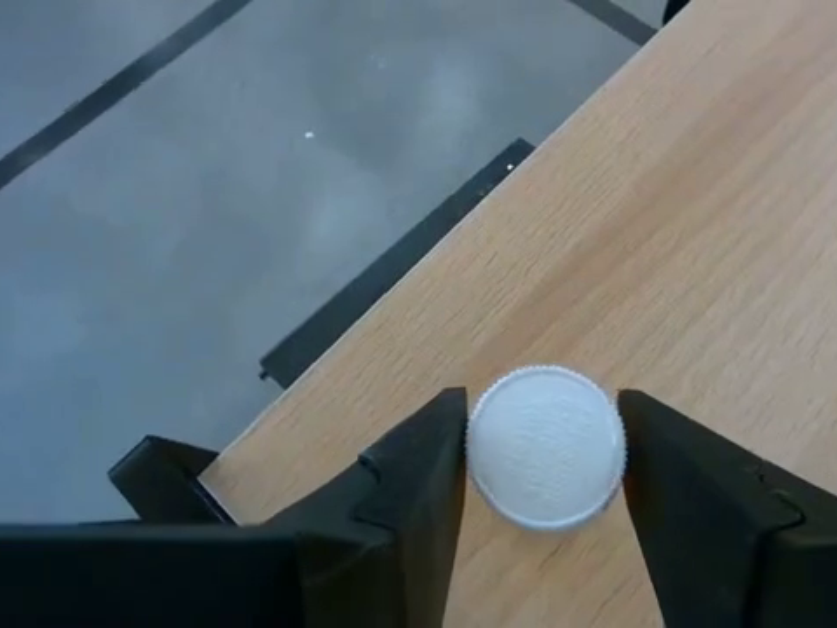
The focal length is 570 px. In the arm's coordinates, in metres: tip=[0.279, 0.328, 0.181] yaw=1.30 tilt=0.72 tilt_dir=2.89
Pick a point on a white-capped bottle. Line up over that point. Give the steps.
White-capped bottle: at (543, 447)
Where the gripper would land: (553, 417)
Gap right in the picture ~ -0.003 m
Gap up in the picture ~ -0.008 m
Picture right, in the arm's axes = (cos(yaw), sin(yaw)) = (cos(1.30), sin(1.30)) = (0.267, 0.964)
Picture up, in the arm's axes = (-sin(yaw), cos(yaw)) = (-0.964, 0.267)
Move = gap right * picture right + gap up * picture up = -0.003 * (0.267, 0.964) + (-0.008) * (-0.964, 0.267) = (0.007, -0.005) m
New position = tip + move = (0.279, 0.328) + (0.007, -0.005) = (0.286, 0.323) m
Distance to move = sqrt(0.007**2 + (-0.005)**2) = 0.009 m
Already lined up (within 0.02 m)? 0.009 < 0.02, so yes
